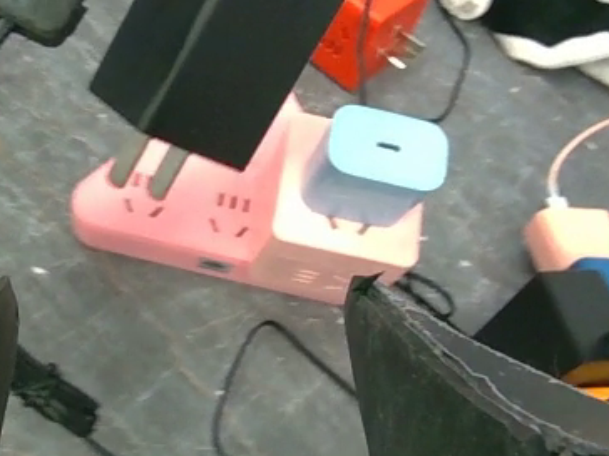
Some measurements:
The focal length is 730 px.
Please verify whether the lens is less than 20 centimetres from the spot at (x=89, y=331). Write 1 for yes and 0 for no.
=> 0
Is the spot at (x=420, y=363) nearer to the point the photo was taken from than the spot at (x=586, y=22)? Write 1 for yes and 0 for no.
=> 1
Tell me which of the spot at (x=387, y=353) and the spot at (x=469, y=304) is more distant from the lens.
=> Probably the spot at (x=469, y=304).
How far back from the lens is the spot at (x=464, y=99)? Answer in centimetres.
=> Somewhere near 48.8 centimetres.
